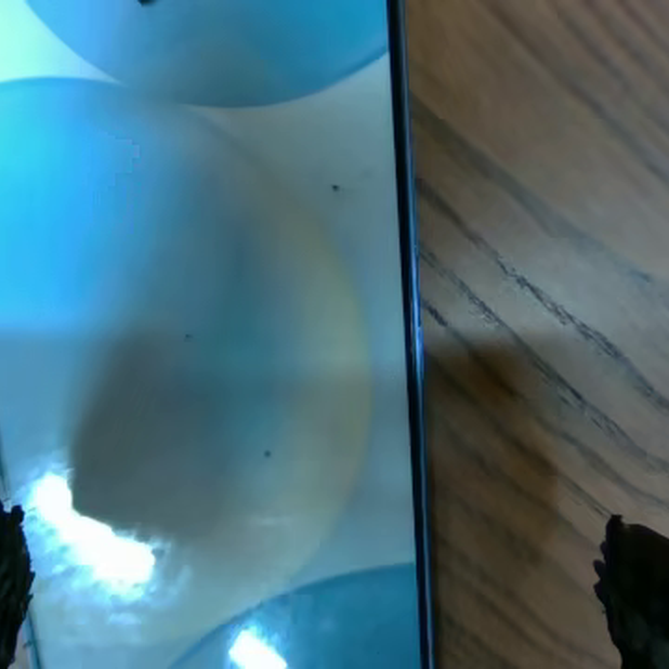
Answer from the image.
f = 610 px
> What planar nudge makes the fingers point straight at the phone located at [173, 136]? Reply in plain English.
2 cm to the left and 6 cm up should do it.
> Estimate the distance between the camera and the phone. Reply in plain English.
The camera is 10 cm from the phone.
